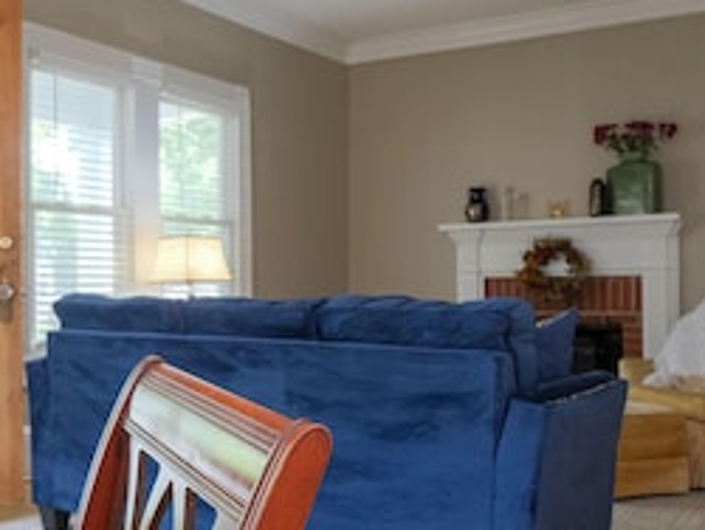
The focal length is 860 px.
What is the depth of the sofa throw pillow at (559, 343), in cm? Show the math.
Edge pixels: (556, 312), (556, 381)
Actual size ≈ 19.4 cm
Apparent size = 381 - 312 = 69 px
Depth = focal length * actual size / apparent size = 860 * 19.4 / 69 = 241.8 cm
